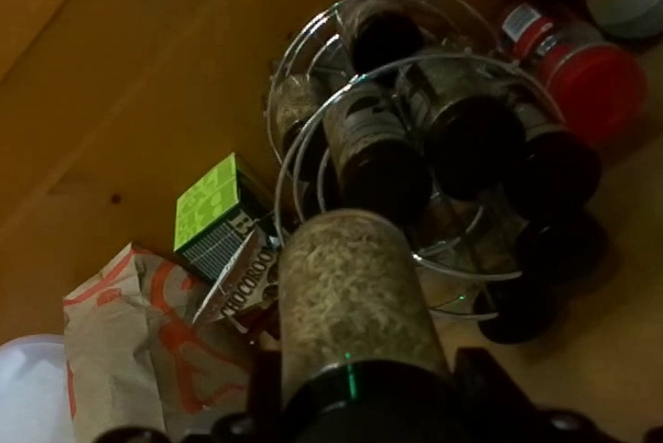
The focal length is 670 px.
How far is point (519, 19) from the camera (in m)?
0.480
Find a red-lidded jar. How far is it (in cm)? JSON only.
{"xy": [588, 71], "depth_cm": 40.7}
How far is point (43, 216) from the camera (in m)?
0.622
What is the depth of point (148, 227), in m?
0.628
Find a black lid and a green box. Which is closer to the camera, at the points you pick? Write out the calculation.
Black lid: pixel (551, 183), depth ≈ 33.0 cm
Green box: pixel (222, 206), depth ≈ 51.6 cm
Compare the depths: 33.0 < 51.6
Answer: black lid
